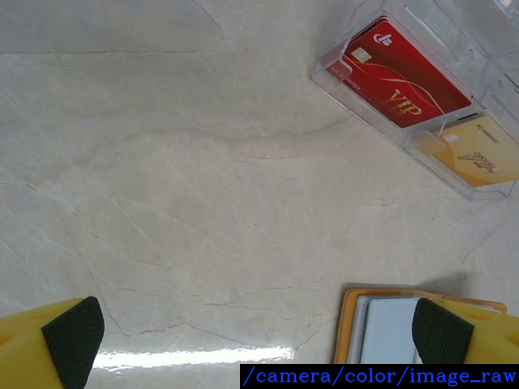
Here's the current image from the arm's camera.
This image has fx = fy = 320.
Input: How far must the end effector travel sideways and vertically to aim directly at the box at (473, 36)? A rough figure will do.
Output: right 194 millimeters, up 76 millimeters
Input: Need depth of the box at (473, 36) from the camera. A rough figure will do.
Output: ~279 millimeters
